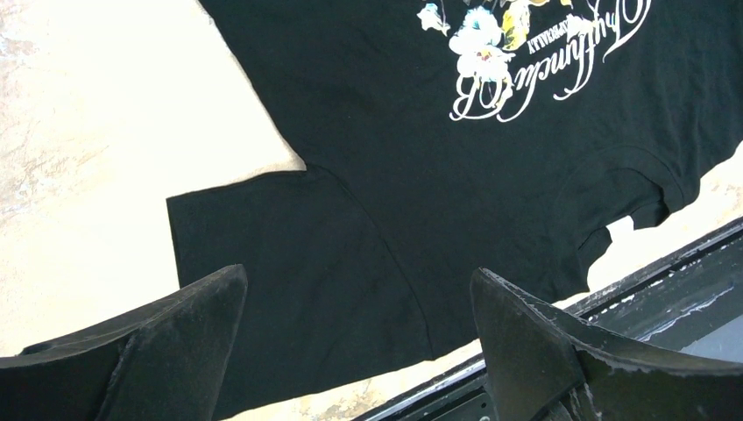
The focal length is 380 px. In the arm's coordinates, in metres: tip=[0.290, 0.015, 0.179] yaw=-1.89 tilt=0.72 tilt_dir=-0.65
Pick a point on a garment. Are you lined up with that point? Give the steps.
Garment: pixel (501, 123)
Going straight down, the gripper lands at: (311, 211)
Offset right in the picture ≈ 0.169 m
Offset up in the picture ≈ 0.073 m
Picture right, in the arm's axes = (cos(yaw), sin(yaw)) = (cos(-1.89), sin(-1.89)) = (-0.314, -0.949)
Picture up, in the arm's axes = (-sin(yaw), cos(yaw)) = (0.949, -0.314)
Move = offset right × picture right + offset up × picture up = 0.169 × (-0.314, -0.949) + 0.073 × (0.949, -0.314) = (0.016, -0.183) m
Target = tip + move = (0.290, 0.015) + (0.016, -0.183) = (0.306, -0.168) m
Distance to move = √(0.016² + (-0.183)²) = 0.184 m
Lined up (within 0.02 m)? 0.184 ≥ 0.02, so no
